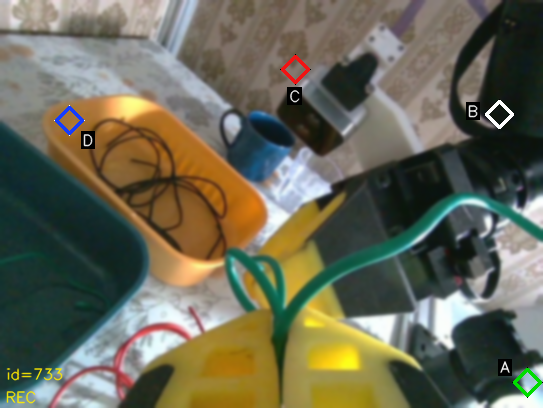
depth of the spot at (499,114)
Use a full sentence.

The camera's distance to the spot at (499,114) comes out to 7 in.

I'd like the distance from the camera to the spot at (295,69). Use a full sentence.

Along the camera's viewing axis, the spot at (295,69) is 26 in out.

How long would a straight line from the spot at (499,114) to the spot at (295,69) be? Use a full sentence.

The actual distance between the spot at (499,114) and the spot at (295,69) is close to 22 in.

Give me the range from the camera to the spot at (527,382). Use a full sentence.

Relative to the camera, the spot at (527,382) sits at a depth of 13 in.

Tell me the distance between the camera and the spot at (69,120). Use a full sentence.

Along the camera's viewing axis, the spot at (69,120) is 14 in out.

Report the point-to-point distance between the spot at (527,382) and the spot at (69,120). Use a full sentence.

In the real scene, the spot at (527,382) and the spot at (69,120) are separated by 22 in, point to point.

